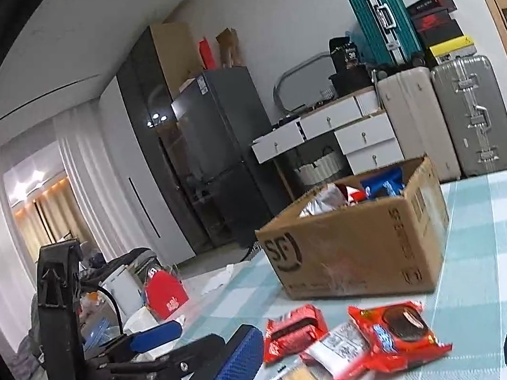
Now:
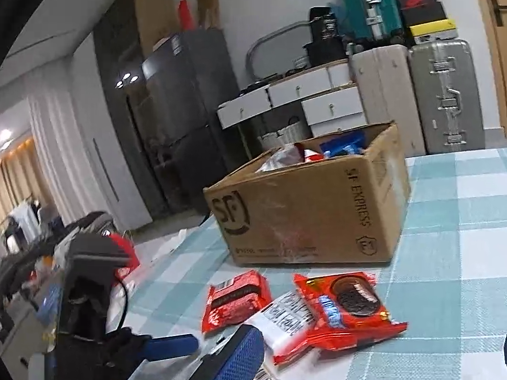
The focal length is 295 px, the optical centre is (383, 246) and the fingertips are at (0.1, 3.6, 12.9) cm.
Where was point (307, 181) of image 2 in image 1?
[353, 222]
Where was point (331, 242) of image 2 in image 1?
[379, 275]
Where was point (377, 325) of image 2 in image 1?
[425, 347]
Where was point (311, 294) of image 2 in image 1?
[365, 324]
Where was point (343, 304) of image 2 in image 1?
[394, 331]
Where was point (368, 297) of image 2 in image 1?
[416, 324]
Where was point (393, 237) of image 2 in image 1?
[436, 266]
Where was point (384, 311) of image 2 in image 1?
[431, 335]
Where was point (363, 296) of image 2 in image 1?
[411, 323]
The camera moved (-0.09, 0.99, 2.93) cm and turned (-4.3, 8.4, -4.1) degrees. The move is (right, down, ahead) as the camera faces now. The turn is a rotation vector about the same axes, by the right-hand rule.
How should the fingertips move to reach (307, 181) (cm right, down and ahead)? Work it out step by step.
In image 1: (353, 222)
Lens distortion: too large to triangulate
Estimated depth ≈ 26.8 cm
Right of the camera ≈ -7.3 cm
Down from the camera ≈ -6.1 cm
From the fingertips = (right, down, depth) − fingertips = (-7.3, -6.1, 26.8) − (0.1, 3.6, 12.9) = (-7.4, -9.7, 13.9) cm
Between the fingers? no
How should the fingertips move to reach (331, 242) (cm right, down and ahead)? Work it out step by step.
In image 1: (379, 275)
Lens distortion: small
Corrected for the turn = (379, 275) rotated by (4.3, -8.4, 4.1) degrees = (334, 251)
Parallax in y = 251 − 242 = 9 px, too small to triangulate
Estimated depth ≈ 30.2 cm
Right of the camera = (x − centre x) × depth ÷ focal length = (331 − 383) × 30.2 ÷ 295 = -5.3 cm
Down from the camera = (y − centre y) × depth ÷ focal length = (242 − 246) × 30.2 ÷ 295 = -0.4 cm
From the fingertips = (right, down, depth) − fingertips = (-5.3, -0.4, 30.2) − (0.1, 3.6, 12.9) = (-5.4, -4.0, 17.3) cm
Between the fingers? no
